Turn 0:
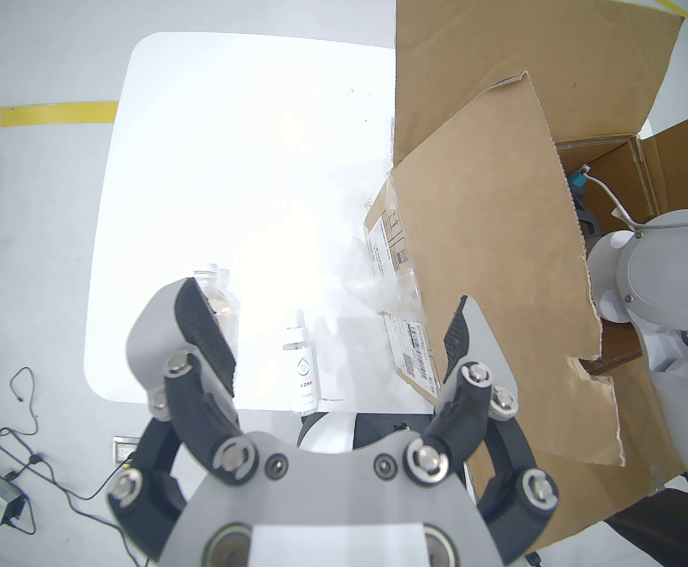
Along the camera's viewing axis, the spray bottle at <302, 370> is thirty-four centimetres out.
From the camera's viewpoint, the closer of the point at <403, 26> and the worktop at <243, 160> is the point at <403, 26>.
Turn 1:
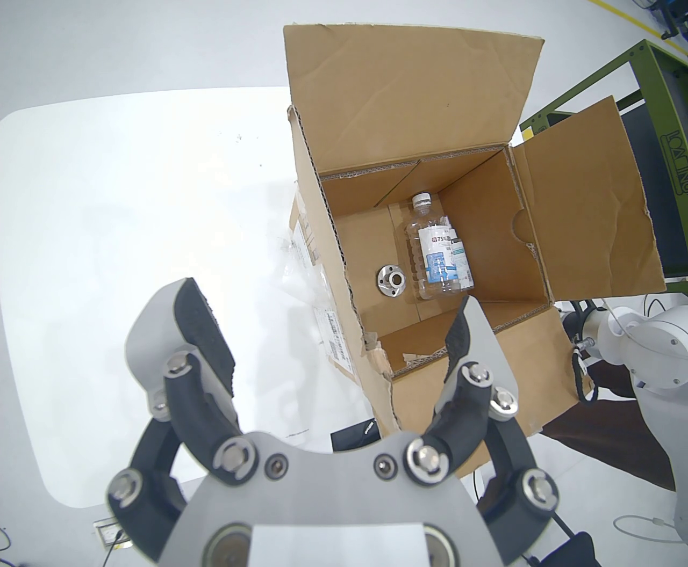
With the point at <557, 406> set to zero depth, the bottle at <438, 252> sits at twelve centimetres.
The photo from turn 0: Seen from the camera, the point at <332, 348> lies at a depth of thirty-eight centimetres.
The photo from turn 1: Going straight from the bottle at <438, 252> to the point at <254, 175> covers thirty-two centimetres.
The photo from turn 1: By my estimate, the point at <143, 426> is thirty-five centimetres from the camera.
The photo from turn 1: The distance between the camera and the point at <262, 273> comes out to forty-one centimetres.
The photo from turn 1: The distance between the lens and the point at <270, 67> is one hundred eight centimetres.
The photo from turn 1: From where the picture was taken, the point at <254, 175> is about forty-one centimetres away.
